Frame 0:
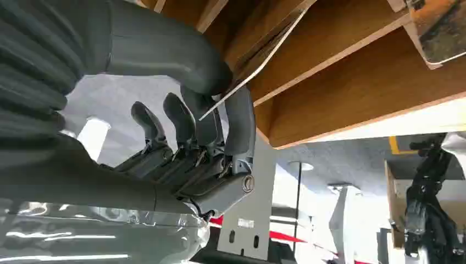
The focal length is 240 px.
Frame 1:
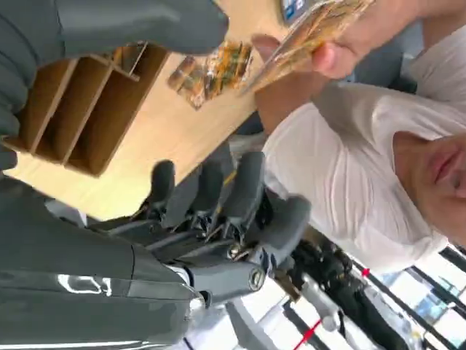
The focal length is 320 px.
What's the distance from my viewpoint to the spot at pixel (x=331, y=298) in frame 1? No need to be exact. It's about 1565 mm away.
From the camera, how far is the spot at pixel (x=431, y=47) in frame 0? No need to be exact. Maybe 75 mm.
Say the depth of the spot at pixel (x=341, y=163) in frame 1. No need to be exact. Roughly 484 mm from the viewpoint.
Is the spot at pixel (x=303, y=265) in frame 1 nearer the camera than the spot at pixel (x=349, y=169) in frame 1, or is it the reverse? The spot at pixel (x=349, y=169) in frame 1, by the look of it.
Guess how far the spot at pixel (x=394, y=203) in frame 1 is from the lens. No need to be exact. About 465 mm.
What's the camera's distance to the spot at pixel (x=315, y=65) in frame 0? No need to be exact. About 114 mm from the camera.
